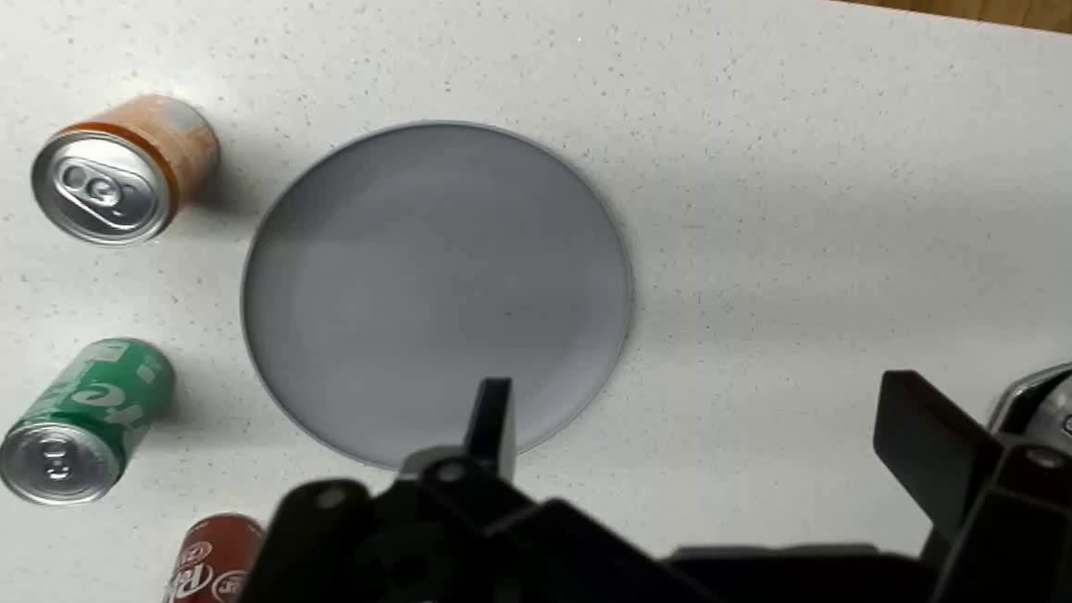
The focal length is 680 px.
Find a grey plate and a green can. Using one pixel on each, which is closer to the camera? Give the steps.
Grey plate: at (437, 276), depth ~ 46.6 cm
Green can: at (70, 443), depth ~ 35.0 cm
Depths: 35.0 < 46.6
Closer to the camera: green can
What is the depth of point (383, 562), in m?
0.10
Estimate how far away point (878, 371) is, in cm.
60.9
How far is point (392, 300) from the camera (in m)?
0.47
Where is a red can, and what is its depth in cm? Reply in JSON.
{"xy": [223, 538], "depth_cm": 48.6}
